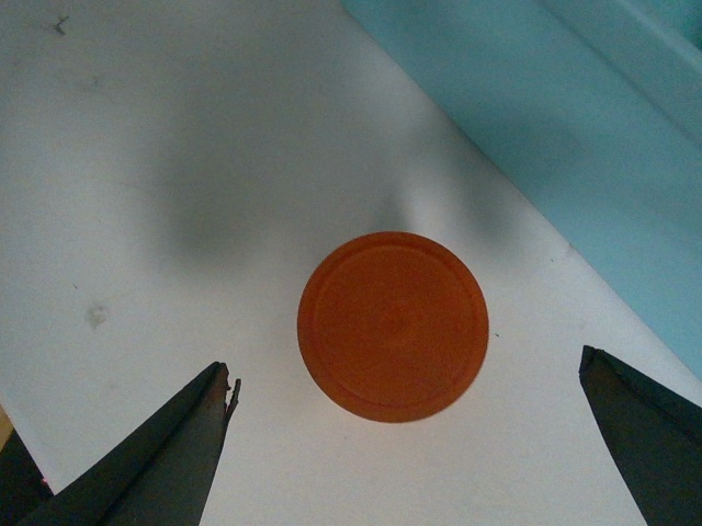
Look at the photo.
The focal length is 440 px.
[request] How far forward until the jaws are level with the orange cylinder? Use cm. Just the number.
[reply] 0.7
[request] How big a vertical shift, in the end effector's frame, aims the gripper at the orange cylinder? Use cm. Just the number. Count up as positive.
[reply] +0.6
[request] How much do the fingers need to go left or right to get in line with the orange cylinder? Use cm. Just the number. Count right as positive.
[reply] +0.2
